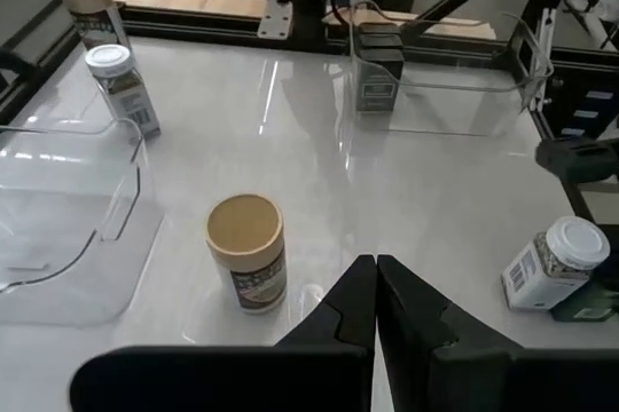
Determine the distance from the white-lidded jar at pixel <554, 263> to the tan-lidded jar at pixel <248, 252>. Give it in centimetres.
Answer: 24 centimetres.
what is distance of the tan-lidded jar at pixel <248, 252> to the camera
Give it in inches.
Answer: 10 inches.
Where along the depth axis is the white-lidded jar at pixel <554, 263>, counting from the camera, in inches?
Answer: 12 inches.
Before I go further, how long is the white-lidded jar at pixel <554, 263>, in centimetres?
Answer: 11 centimetres.
